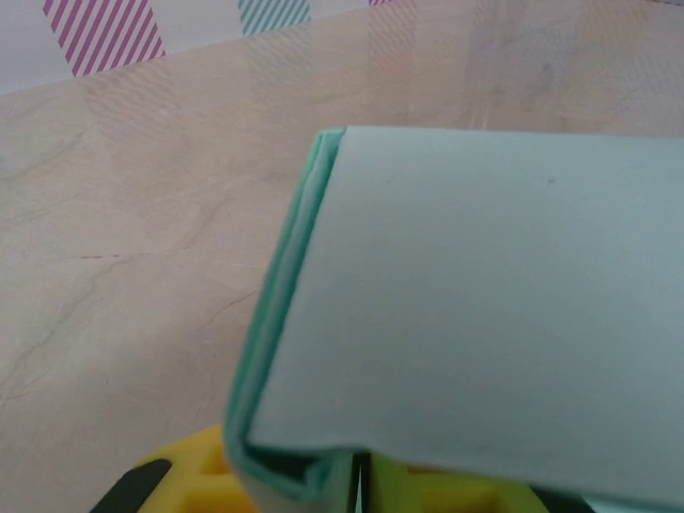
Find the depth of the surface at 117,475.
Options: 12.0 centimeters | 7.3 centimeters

12.0 centimeters

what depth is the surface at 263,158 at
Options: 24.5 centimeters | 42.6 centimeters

24.5 centimeters

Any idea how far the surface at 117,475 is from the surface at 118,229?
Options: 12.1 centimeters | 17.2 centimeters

12.1 centimeters

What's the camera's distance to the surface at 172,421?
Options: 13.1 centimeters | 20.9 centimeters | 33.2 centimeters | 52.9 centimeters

13.1 centimeters

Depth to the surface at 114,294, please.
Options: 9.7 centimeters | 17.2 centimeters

17.2 centimeters

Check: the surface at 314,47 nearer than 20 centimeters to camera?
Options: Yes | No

No

